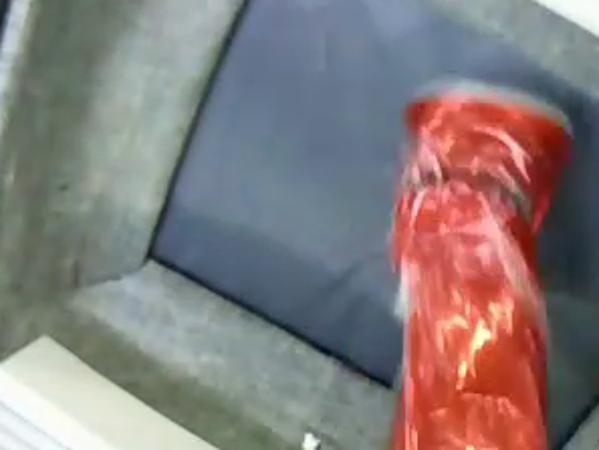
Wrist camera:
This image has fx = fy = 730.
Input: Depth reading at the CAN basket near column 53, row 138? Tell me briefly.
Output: Approximately 287 mm.
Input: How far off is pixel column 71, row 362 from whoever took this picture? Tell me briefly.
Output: I'd say 311 mm.
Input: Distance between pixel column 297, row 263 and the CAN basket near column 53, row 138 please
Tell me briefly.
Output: Around 120 mm, point to point.
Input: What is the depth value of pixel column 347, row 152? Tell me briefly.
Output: Approximately 303 mm.
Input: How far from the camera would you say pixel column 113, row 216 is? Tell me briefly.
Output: 331 mm, roughly.
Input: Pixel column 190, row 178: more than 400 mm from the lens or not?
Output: no
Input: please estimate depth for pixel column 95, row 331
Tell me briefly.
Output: About 336 mm.
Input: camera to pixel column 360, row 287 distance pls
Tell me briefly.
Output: It's about 322 mm away.
